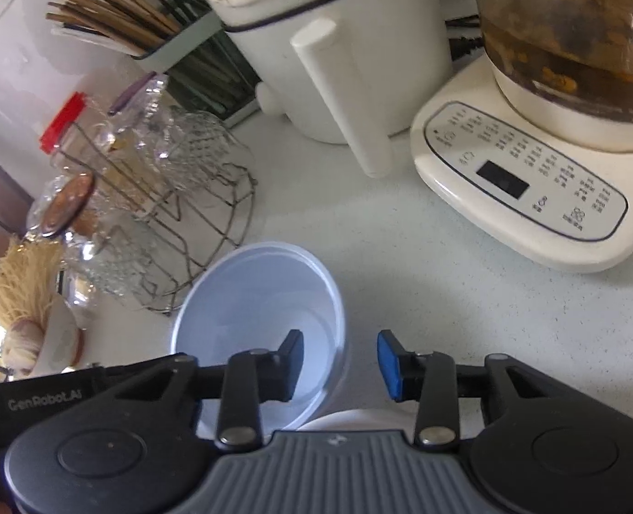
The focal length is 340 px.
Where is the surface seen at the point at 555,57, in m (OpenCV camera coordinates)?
(0.124, -0.106, 0.122)

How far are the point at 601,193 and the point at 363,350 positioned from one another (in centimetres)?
16.8

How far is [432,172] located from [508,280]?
79 millimetres

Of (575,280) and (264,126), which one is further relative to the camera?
(264,126)

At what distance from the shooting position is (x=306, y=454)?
5.2 cm

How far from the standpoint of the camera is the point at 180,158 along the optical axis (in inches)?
9.25

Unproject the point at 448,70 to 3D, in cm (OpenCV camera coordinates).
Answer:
(10.6, -15.4, 23.2)

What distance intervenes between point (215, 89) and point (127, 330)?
10.81 inches

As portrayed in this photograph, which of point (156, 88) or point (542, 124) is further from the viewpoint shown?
point (156, 88)

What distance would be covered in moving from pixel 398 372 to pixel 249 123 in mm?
346

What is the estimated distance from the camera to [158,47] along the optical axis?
0.891ft

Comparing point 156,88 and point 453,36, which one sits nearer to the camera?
point 156,88

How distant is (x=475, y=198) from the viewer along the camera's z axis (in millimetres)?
170

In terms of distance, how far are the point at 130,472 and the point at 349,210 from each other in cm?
22.5

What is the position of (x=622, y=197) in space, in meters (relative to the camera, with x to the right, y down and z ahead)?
(0.166, -0.033, 0.126)

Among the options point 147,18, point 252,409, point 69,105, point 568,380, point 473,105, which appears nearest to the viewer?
point 252,409

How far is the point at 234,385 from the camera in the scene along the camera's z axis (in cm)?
7.8

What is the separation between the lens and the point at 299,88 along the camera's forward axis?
23.0cm

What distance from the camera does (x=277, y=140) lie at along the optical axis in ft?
1.074

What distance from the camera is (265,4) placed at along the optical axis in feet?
0.533

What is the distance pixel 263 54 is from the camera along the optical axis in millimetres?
207

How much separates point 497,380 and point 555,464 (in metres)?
0.034

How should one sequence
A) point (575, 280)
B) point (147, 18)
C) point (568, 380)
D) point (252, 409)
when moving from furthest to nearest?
point (147, 18) → point (575, 280) → point (568, 380) → point (252, 409)
